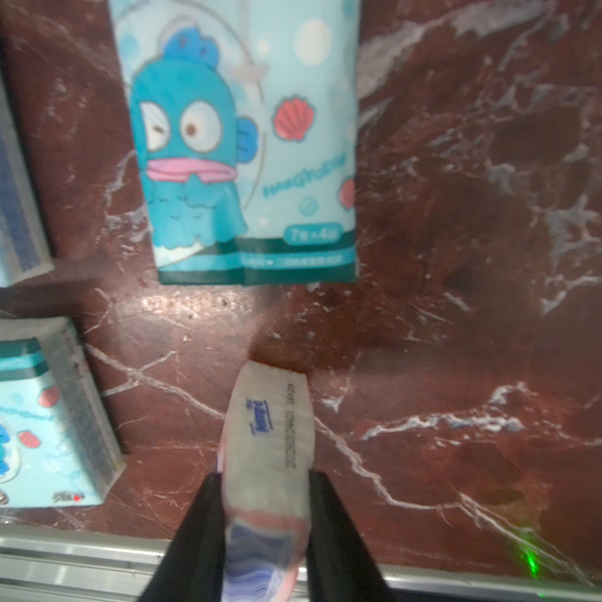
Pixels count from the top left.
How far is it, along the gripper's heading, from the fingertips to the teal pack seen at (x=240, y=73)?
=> 19 mm.
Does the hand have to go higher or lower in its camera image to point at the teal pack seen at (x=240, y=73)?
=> Up.
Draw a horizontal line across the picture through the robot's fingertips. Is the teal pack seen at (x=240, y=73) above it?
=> Yes.
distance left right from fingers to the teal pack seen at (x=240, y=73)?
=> 6 mm left.
